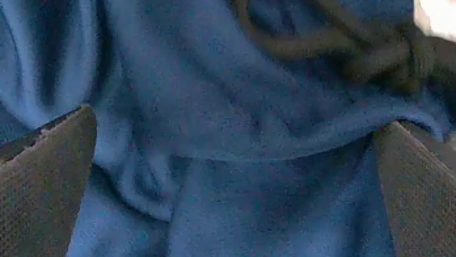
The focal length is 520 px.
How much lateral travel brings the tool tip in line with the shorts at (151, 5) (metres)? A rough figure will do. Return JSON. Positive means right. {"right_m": -0.02}
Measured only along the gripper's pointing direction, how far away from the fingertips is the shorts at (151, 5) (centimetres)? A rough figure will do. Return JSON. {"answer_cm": 2}
